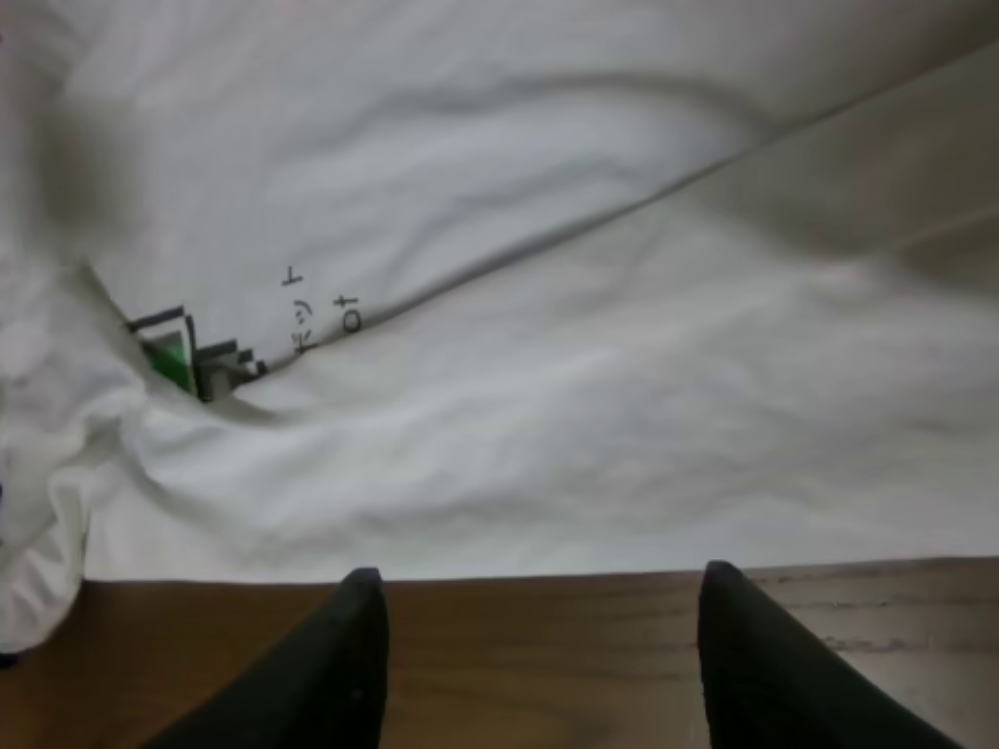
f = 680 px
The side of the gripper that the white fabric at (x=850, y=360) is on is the right.
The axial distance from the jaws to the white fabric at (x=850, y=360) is 8.9cm.
